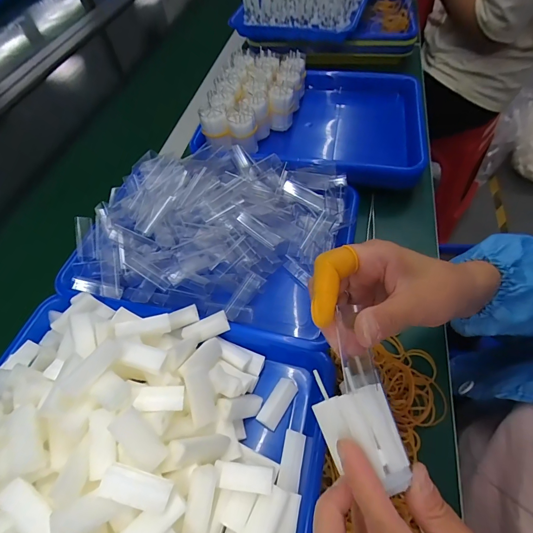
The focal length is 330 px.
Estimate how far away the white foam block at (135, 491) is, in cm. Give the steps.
Edge pixels: (102, 477), (168, 499)
Physical size ~ 4.6 cm
Apparent size = sqrt((168 - 102)**2 + (499 - 477)**2) = 70 px
Depth = focal length * physical size / apparent size = 330 * 4.6 / 70 = 21.7 cm
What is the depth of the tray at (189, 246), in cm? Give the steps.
Edge pixels: (54, 280), (319, 333)
Physical size ~ 33.7 cm
Apparent size = sqrt((319 - 54)**2 + (333 - 280)**2) = 270 px
Depth = focal length * physical size / apparent size = 330 * 33.7 / 270 = 41.2 cm
